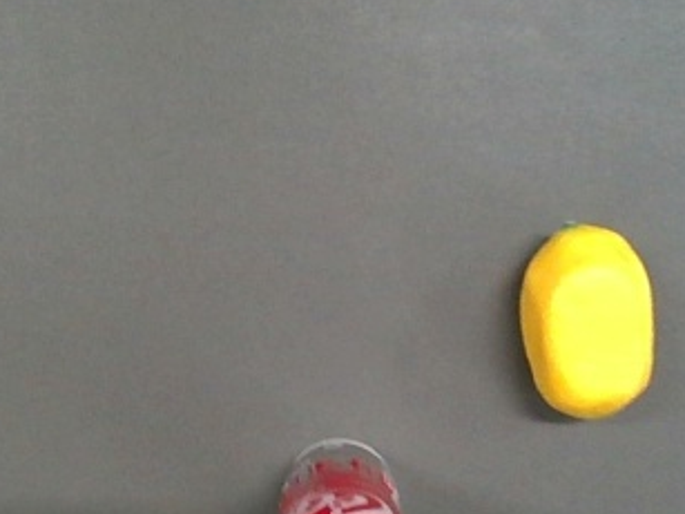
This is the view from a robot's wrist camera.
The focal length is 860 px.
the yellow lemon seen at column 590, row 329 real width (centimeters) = 5.2
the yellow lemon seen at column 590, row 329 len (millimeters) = 79
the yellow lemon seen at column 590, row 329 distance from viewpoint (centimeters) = 34.9
